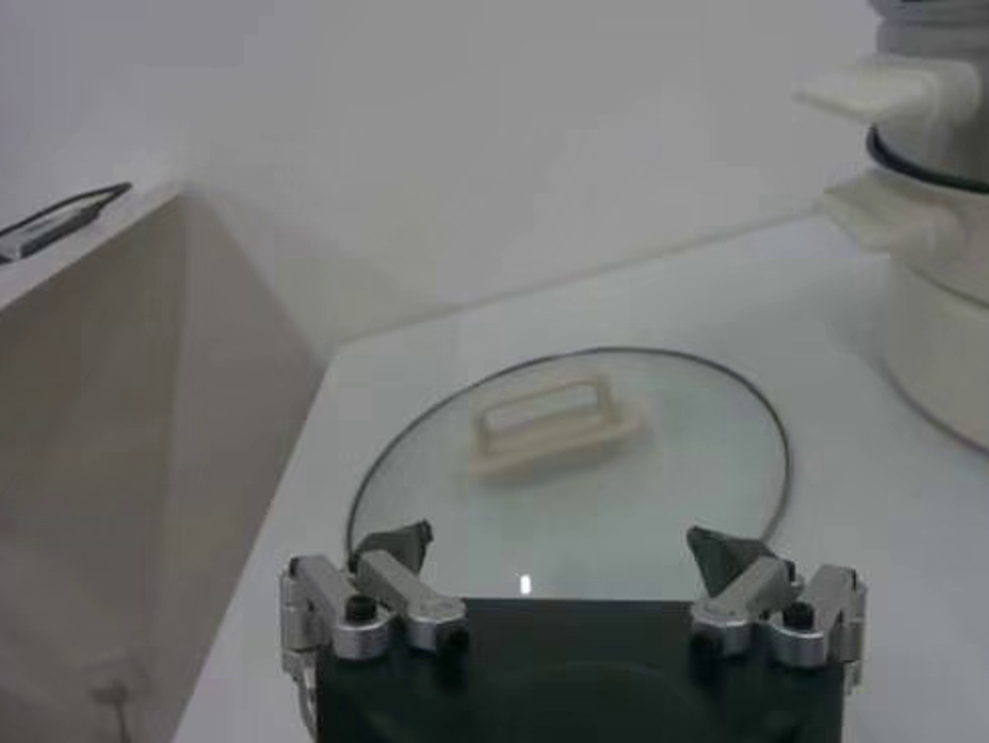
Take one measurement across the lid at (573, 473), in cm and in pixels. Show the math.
Real size ≈ 28.2 cm
Edges: (368, 473), (790, 473)
Size in the image = 790 − 368 = 422 px
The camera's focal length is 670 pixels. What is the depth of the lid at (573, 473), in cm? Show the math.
Distance = focal length × real size ÷ size in the image = 670 × 28.2 ÷ 422 = 44.8 cm
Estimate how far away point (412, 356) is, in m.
0.613
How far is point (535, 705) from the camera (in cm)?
12.7
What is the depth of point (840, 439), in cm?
38.4
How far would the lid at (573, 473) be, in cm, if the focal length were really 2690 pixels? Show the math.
Distance = focal length × real size ÷ size in the image = 2690 × 28.2 ÷ 422 = 179.8 cm
